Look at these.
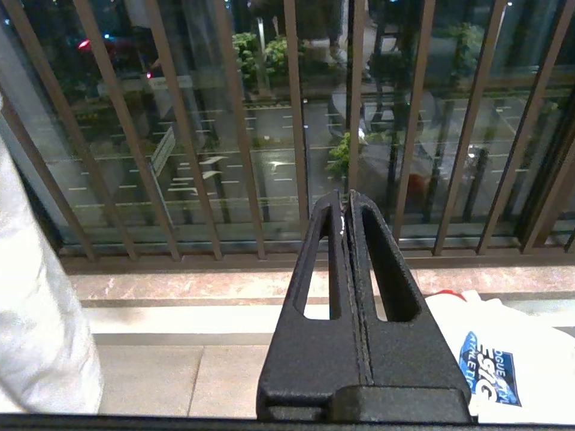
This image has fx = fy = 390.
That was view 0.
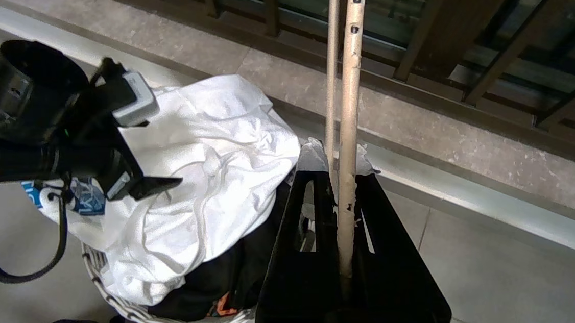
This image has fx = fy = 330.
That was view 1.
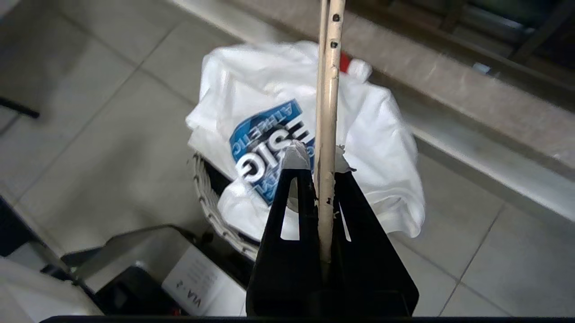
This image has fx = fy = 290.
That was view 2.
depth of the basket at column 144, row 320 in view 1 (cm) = 46.3
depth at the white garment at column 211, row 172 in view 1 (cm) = 50.7
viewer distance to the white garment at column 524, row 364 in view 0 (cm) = 84.1
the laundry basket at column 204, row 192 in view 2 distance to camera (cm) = 52.2
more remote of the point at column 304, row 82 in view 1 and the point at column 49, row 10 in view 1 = point at column 49, row 10 in view 1
